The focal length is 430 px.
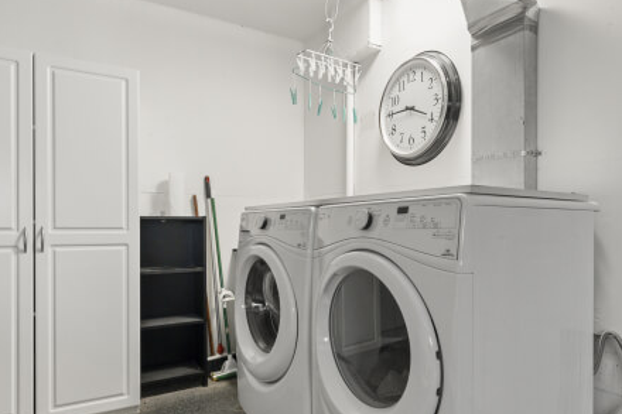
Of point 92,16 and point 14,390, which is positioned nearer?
point 14,390

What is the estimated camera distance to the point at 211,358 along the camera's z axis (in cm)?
281

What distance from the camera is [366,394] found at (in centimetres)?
131

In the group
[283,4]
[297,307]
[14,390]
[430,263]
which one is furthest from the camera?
[283,4]

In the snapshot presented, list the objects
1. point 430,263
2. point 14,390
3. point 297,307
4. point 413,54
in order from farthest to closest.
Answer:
point 413,54 > point 14,390 > point 297,307 > point 430,263

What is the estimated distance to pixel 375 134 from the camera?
272cm

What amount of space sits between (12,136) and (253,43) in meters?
1.84

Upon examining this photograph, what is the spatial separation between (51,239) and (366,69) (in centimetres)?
203

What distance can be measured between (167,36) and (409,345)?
9.15 feet

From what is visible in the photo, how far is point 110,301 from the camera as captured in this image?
2.26 meters

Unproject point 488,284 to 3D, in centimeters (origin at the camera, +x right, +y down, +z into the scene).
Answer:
(44, 19, 103)

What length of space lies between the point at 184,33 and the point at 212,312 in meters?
1.95

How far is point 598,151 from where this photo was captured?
152 centimetres

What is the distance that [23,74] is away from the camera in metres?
2.15

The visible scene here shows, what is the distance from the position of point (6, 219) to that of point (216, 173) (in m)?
1.36

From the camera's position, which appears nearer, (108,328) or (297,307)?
(297,307)

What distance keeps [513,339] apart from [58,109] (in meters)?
2.24

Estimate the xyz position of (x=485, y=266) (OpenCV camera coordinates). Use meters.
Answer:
(0.43, 0.15, 1.02)

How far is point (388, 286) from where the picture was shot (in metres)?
1.15

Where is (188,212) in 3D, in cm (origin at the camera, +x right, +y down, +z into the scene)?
(-83, 5, 300)

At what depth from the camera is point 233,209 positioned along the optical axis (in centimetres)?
321

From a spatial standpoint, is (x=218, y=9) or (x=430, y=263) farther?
(x=218, y=9)

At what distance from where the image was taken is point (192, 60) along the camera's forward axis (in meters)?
3.17
